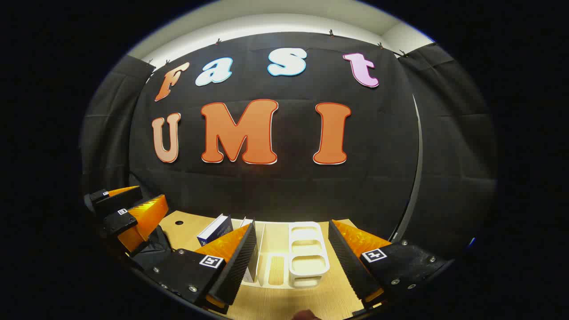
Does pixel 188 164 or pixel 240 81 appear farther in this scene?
pixel 188 164

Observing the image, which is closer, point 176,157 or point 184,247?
point 184,247

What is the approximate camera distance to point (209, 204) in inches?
27.33

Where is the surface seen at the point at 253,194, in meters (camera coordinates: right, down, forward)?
(-0.155, 0.165, 0.666)

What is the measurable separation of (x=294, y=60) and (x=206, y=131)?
579 mm

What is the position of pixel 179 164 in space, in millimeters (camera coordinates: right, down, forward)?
(-583, 2, 635)

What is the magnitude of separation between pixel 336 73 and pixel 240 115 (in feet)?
1.69

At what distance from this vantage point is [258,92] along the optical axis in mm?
550

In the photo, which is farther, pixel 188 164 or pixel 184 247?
pixel 188 164

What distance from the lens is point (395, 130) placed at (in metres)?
0.59

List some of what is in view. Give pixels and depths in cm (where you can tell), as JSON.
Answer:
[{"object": "pale pole", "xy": [419, 170]}, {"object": "blue book", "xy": [215, 228], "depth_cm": 30.9}]

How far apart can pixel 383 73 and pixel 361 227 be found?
108.3 centimetres

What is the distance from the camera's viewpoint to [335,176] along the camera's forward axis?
642mm

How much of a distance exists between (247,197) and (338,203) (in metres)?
0.46

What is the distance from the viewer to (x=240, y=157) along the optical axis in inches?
24.30

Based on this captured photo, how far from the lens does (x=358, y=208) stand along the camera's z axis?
2.282 ft

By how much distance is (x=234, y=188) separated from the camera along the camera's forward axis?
0.66m

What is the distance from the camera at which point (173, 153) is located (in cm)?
62.0
